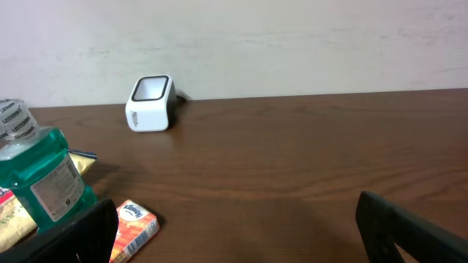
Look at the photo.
1. What distance separates the bottle from the camera? Measure in centimetres. A rough figure will do. Write numbers in words.
twenty-four centimetres
2. What distance separates the white label seen at x=57, y=190 from the camera? Measure in centimetres. A rough figure will do. Write numbers in words.
twenty-six centimetres
3. left or right of the gripper, the bottle?
left
4. Looking at this frame, should the TCP go left to align with the white label seen at x=57, y=190? Write 1 for yes and 0 for no.
1
